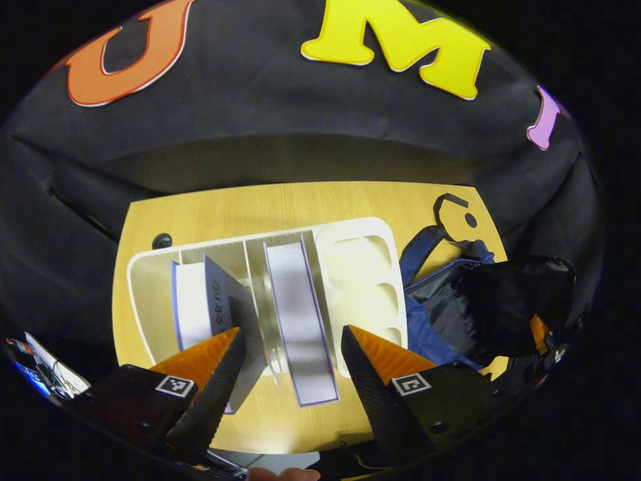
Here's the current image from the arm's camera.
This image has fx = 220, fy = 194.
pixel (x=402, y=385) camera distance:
62 mm
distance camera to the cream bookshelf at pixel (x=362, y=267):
246 mm
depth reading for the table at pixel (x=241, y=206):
445 mm
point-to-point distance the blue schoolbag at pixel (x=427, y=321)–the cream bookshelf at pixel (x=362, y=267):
238 mm
